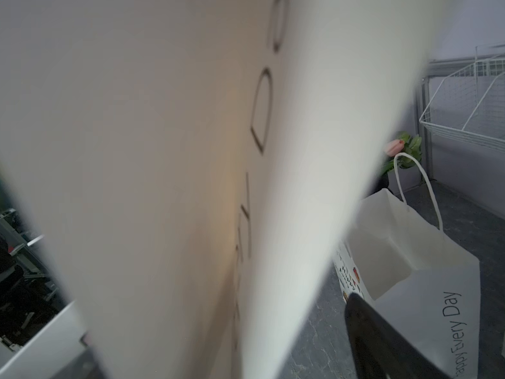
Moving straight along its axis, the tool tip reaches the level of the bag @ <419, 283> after 14.3 centimetres.
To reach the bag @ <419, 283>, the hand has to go right.
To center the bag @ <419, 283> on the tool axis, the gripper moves 22.7 centimetres to the right and 15.1 centimetres down.
